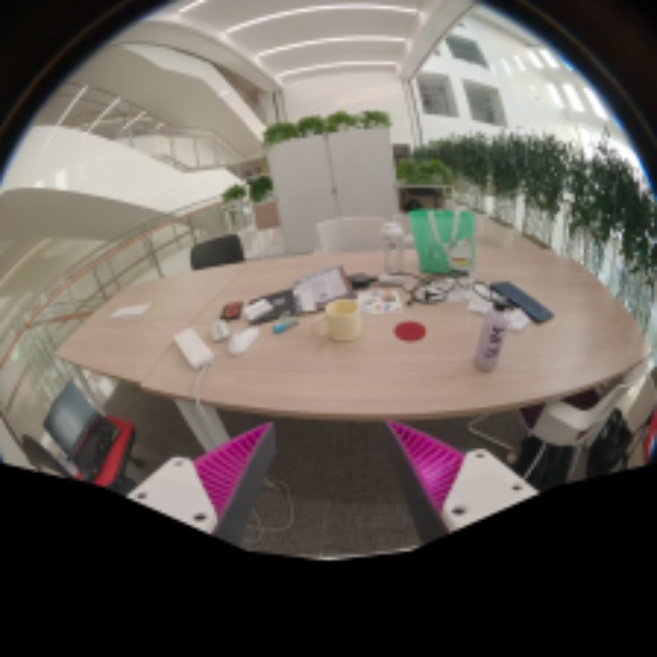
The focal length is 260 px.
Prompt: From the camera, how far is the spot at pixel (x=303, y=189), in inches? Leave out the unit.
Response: 115.6

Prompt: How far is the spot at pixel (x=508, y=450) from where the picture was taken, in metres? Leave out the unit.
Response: 1.123

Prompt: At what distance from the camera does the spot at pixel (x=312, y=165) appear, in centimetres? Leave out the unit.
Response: 274.2

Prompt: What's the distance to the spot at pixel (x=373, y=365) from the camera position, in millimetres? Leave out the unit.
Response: 617

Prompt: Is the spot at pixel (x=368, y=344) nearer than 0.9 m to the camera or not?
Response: yes

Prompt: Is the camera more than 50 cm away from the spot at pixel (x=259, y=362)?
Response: yes

